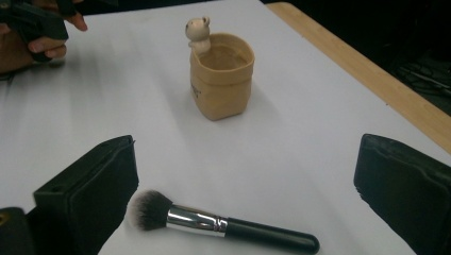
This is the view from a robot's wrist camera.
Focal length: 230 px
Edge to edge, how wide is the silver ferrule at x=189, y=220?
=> 1.7 centimeters
